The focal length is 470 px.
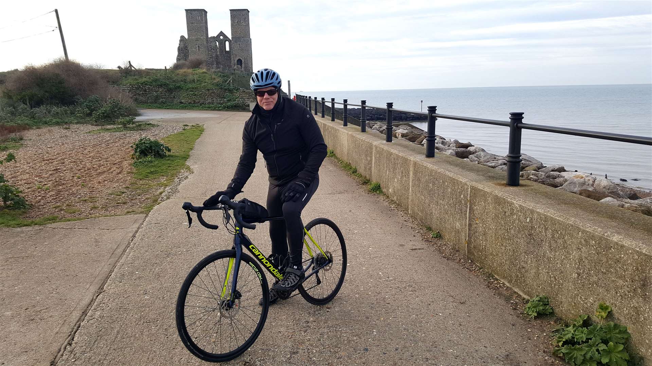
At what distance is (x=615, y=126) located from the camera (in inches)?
1268

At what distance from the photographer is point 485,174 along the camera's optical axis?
211 inches

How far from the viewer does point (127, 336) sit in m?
3.52

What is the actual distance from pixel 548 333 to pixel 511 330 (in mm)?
250

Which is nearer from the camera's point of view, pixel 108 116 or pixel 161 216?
pixel 161 216

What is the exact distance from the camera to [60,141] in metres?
17.2

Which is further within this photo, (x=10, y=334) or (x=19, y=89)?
(x=19, y=89)

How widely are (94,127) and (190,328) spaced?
22782mm

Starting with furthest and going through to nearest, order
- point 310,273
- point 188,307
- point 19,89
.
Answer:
1. point 19,89
2. point 310,273
3. point 188,307

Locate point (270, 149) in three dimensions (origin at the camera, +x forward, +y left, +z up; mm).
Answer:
(3691, 430, 261)

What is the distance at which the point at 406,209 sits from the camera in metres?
6.92

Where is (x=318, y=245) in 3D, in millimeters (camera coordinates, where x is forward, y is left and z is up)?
(4070, 69, -541)

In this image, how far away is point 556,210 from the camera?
3719mm

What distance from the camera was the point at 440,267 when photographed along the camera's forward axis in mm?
4863

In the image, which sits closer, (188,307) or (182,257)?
(188,307)

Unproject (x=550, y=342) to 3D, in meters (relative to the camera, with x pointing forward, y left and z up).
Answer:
(3.36, -1.59, -1.13)

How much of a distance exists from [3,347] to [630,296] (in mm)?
4236

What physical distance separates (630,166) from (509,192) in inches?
630

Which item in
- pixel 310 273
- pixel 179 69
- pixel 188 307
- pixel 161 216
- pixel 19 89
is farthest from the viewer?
pixel 179 69

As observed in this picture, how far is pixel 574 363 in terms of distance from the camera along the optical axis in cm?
305

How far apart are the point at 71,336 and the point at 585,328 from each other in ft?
12.0

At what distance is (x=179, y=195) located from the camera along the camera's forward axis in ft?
27.1

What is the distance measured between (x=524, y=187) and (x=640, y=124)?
120ft
